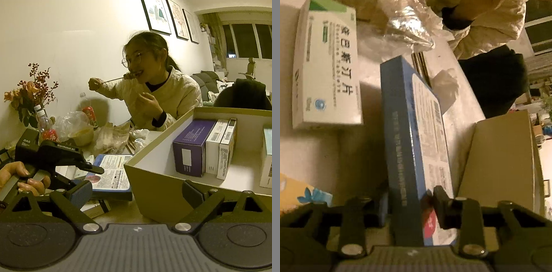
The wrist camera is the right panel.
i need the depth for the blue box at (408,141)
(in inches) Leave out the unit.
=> 5.1
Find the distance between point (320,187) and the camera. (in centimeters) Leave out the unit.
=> 13.4
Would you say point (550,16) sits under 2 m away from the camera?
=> no
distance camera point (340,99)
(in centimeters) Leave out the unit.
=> 13.6
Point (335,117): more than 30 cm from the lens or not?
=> no
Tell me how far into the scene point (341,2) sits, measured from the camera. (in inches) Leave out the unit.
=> 6.5
